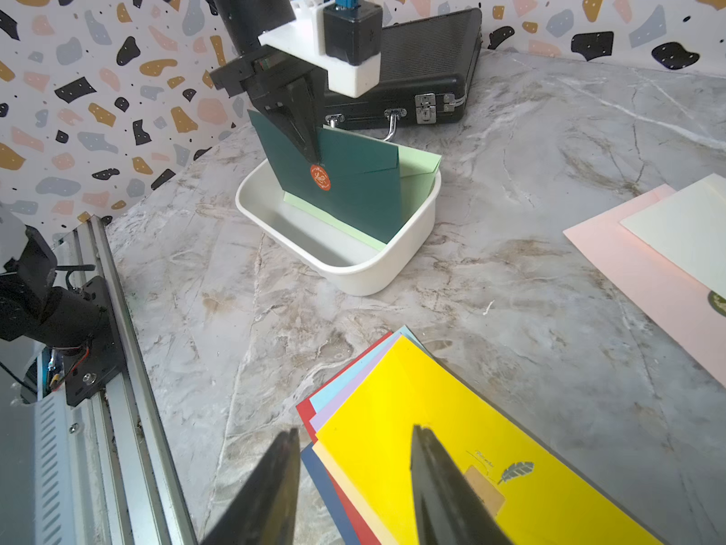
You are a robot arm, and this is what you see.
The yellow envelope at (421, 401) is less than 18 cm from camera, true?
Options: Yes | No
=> No
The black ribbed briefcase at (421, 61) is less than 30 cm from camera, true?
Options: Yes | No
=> No
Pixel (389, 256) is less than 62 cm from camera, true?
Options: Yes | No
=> Yes
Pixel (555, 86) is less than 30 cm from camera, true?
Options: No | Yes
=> No
